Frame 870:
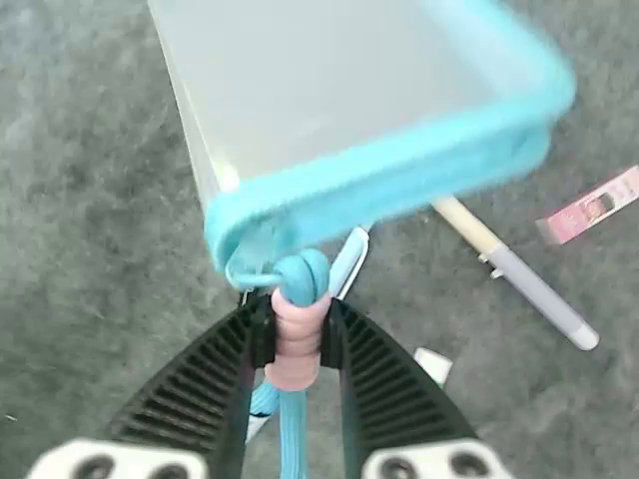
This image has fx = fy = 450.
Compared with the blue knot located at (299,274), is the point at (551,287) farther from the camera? yes
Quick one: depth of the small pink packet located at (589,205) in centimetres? about 24.9 cm
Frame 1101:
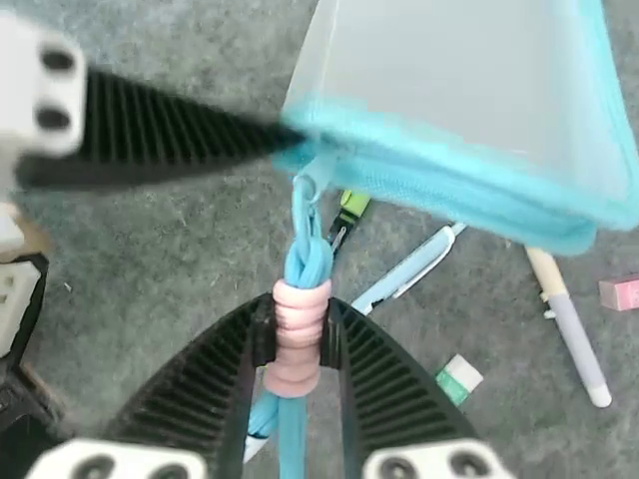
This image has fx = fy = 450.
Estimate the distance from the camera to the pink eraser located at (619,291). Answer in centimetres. about 26.1 cm
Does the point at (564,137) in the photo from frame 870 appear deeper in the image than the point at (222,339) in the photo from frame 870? yes
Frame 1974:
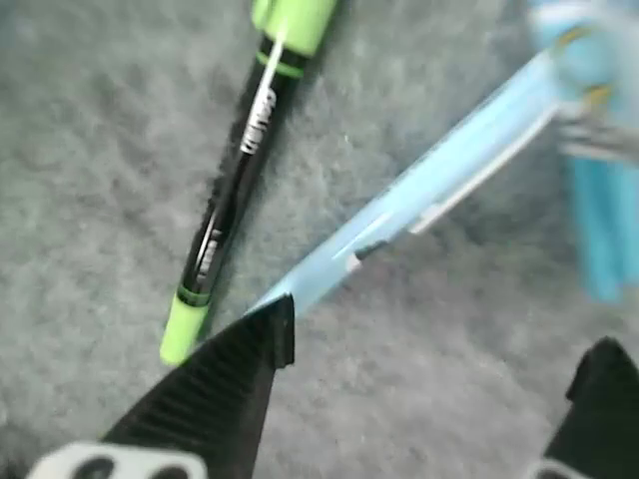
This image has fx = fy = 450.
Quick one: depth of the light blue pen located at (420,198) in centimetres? about 11.4 cm
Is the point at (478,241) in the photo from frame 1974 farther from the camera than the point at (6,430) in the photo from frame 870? no
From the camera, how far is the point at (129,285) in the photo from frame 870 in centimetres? about 24.7 cm
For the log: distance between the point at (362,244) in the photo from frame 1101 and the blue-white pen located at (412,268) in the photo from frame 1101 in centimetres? about 3.2 cm
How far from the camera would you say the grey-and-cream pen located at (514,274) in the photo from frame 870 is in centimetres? about 25.1 cm
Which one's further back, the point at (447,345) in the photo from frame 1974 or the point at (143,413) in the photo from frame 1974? the point at (447,345) in the photo from frame 1974
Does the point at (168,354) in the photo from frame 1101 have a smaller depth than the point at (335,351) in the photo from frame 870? no
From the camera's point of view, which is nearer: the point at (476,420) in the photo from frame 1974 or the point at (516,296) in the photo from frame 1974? the point at (516,296) in the photo from frame 1974
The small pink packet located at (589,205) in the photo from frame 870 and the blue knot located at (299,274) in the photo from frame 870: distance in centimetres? about 20.3 cm
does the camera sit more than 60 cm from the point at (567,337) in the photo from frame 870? no
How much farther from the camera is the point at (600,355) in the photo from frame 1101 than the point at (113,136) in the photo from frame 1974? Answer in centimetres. 16.6 cm
